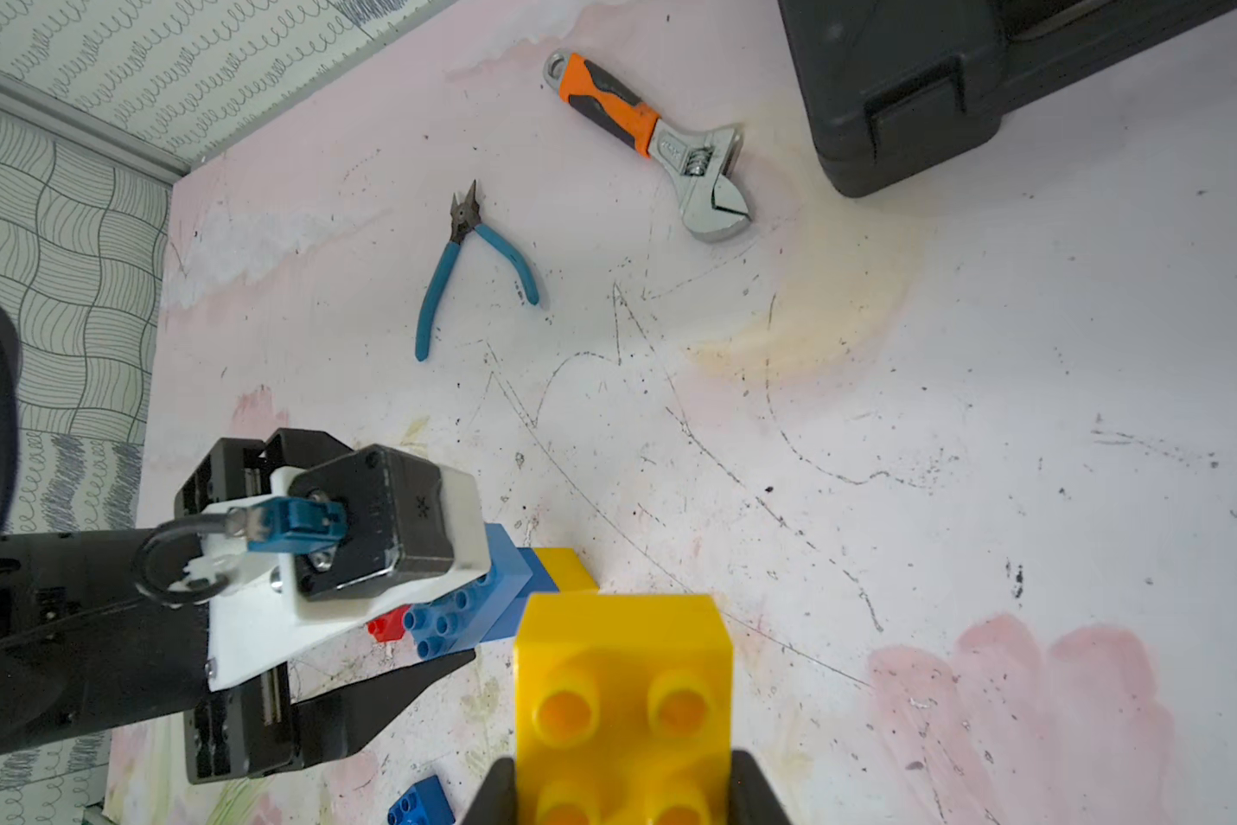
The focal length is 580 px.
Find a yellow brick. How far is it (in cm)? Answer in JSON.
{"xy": [623, 661], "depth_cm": 8.4}
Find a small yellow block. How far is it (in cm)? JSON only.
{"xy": [560, 560], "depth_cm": 33.8}
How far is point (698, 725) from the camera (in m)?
0.083
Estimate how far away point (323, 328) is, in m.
0.524
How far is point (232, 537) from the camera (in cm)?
14.9
